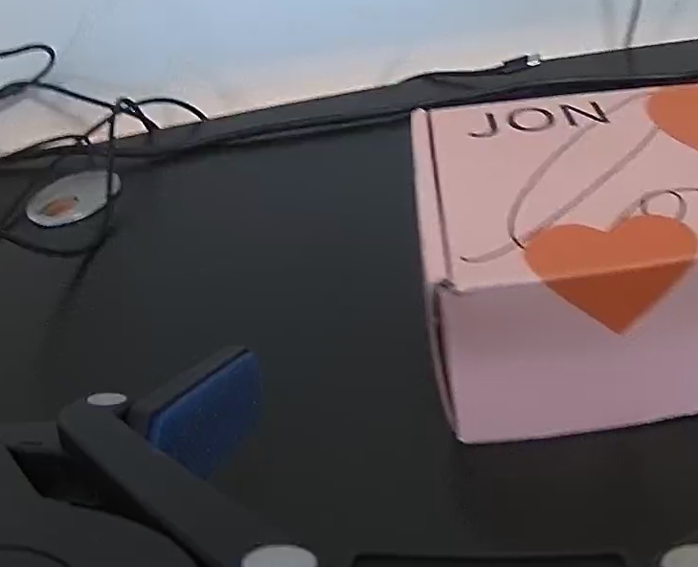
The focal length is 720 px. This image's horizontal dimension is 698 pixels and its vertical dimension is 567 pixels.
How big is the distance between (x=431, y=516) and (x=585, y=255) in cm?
8.2

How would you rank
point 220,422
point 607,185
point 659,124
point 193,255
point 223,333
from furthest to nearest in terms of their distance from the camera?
1. point 193,255
2. point 223,333
3. point 659,124
4. point 607,185
5. point 220,422

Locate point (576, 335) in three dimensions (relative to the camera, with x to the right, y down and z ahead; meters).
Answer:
(0.059, 0.014, 0.180)

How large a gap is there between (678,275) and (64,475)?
14.8 centimetres

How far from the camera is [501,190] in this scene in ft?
0.68

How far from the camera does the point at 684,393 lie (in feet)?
0.62

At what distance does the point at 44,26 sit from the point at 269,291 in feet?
0.94

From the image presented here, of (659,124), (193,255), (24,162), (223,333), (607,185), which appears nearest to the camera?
(607,185)

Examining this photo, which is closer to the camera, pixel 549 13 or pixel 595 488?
pixel 595 488

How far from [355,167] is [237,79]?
144 mm

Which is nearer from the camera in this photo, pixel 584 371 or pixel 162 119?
pixel 584 371

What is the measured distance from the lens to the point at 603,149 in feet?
0.71

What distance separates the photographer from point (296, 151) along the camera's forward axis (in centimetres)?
39.9

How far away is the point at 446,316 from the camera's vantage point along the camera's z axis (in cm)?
17.9

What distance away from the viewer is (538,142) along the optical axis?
0.750ft

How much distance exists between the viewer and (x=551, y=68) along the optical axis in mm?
437

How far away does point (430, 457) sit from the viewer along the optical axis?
20.8 centimetres

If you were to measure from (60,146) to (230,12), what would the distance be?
14.1cm

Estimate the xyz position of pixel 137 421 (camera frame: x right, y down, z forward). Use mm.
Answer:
(-32, 21, 103)

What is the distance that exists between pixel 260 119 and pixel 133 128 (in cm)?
9.0

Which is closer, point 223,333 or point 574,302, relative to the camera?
point 574,302

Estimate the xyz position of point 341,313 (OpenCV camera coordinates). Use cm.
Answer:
(-0.3, 1.1, 27.2)

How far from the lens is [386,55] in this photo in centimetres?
46.7
